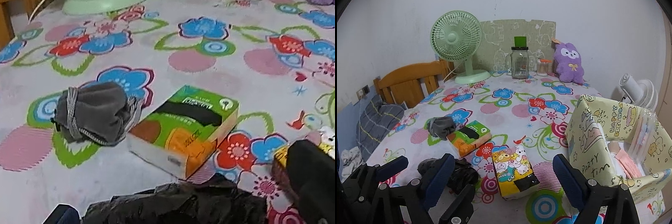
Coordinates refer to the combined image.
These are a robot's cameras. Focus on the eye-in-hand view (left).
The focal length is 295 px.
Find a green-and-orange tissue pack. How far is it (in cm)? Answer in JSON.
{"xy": [185, 129], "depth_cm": 19.8}
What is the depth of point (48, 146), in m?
0.222
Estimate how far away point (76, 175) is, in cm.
20.0
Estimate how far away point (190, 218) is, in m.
0.138
